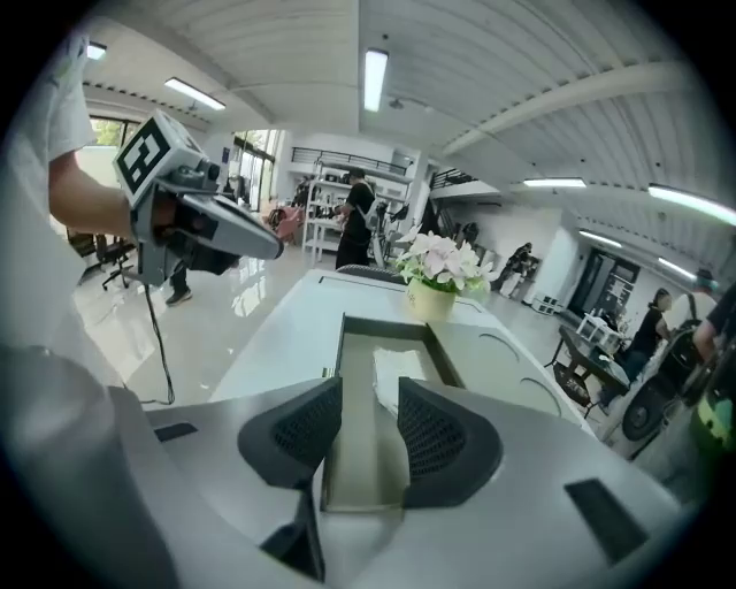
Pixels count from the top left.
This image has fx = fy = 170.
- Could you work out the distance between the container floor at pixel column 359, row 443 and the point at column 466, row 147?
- 4.17 m.
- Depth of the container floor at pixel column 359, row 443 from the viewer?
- 0.14 m.
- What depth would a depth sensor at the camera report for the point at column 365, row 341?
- 0.27 m.
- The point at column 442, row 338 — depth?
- 0.25 m.
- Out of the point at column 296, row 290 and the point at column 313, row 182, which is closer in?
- The point at column 296, row 290.
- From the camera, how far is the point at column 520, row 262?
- 3.52 m.
